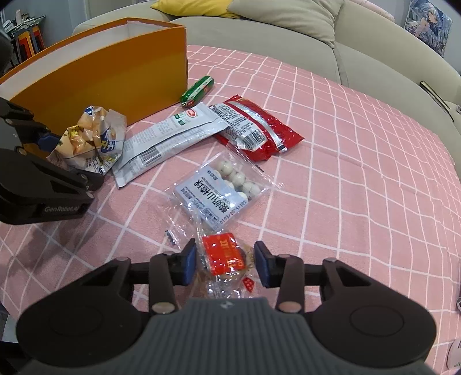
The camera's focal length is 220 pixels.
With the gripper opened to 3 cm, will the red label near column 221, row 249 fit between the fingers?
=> Yep.
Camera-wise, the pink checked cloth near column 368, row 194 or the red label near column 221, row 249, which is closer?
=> the red label
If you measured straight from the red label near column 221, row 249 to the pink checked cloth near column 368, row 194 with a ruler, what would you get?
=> I'd say 20.5 cm.
